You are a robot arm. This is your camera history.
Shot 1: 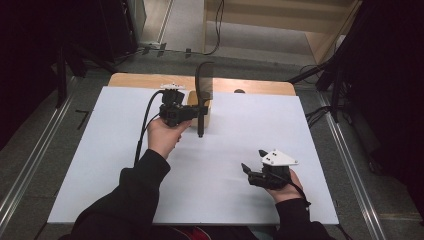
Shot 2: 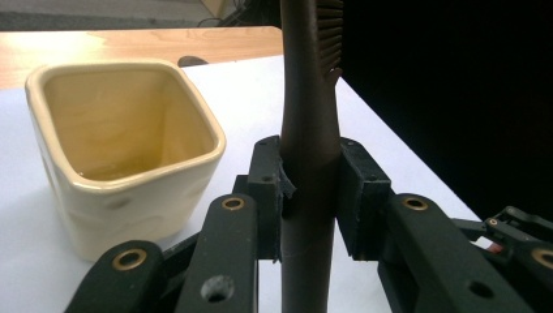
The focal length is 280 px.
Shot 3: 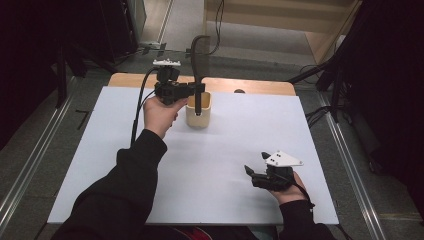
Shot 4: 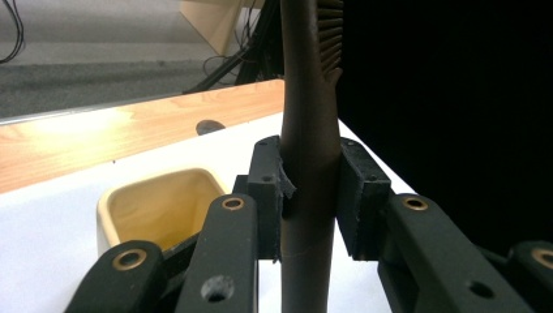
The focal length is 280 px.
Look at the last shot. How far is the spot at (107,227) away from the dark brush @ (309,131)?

Around 5.4 inches.

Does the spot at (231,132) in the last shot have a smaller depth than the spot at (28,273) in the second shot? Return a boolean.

False

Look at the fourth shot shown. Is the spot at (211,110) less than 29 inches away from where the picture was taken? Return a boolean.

True

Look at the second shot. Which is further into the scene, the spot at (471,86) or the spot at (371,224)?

The spot at (471,86).

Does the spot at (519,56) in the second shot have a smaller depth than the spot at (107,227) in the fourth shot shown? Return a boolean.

False

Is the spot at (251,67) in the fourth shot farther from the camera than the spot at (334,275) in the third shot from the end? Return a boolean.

True

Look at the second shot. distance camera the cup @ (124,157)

Around 8.9 inches.

